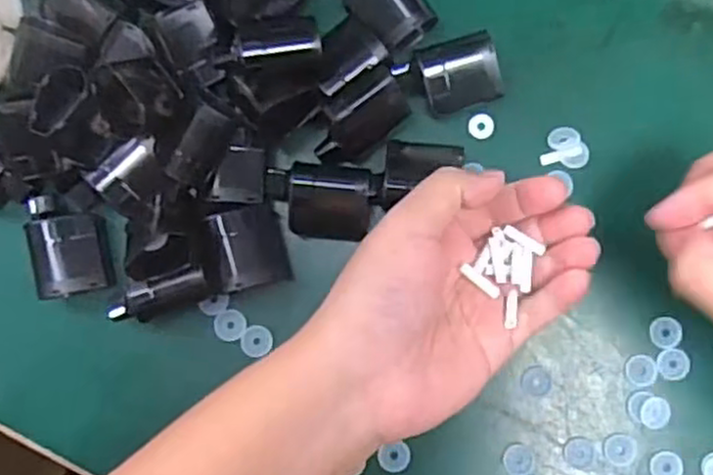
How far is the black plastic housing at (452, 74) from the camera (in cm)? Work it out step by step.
Endpoints: (417, 87), (499, 62)
Real span ≈ 4.7 cm
Span in the image = √((499 - 417)² + (87 - 62)²) = 86 px
Focal length ≈ 740 px
Distance = focal length · real span / span in the image = 740 · 4.7 / 86 = 40.4 cm
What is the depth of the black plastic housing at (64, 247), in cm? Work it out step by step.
Endpoints: (54, 195), (74, 296)
Real span ≈ 5.6 cm
Span in the image = √((74 - 54)² + (296 - 195)²) = 103 px
Distance = focal length · real span / span in the image = 740 · 5.6 / 103 = 40.2 cm
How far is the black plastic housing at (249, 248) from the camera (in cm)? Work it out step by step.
Endpoints: (234, 208), (252, 288)
Real span ≈ 4.5 cm
Span in the image = √((252 - 234)² + (288 - 208)²) = 82 px
Distance = focal length · real span / span in the image = 740 · 4.5 / 82 = 40.6 cm
